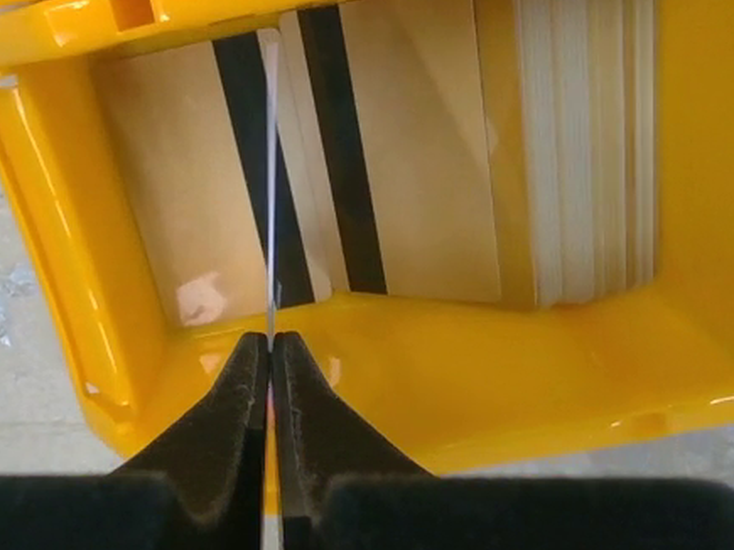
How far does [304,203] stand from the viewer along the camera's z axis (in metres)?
0.22

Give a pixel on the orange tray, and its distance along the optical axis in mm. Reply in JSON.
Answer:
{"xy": [49, 174], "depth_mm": 166}

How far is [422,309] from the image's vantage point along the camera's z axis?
0.23m

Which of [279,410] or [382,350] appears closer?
[279,410]

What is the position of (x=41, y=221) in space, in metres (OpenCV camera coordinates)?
(-0.081, -0.013, 0.173)

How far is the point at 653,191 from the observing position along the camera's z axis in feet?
0.70

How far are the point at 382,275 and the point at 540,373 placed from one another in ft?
0.19

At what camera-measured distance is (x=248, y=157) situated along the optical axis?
0.22 m

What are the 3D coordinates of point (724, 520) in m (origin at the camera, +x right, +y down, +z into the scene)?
(0.016, 0.011, 0.035)

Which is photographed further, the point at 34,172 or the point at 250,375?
the point at 34,172

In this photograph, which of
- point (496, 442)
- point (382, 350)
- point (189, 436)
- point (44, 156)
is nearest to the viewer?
point (189, 436)

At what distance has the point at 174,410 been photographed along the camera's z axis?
0.674ft

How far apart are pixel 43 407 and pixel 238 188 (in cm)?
10.4

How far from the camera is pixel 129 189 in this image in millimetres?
217

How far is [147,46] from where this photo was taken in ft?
0.65

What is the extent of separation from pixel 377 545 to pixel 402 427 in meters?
0.16

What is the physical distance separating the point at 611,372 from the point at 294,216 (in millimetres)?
99

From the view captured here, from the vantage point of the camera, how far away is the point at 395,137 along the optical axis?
21.6 centimetres
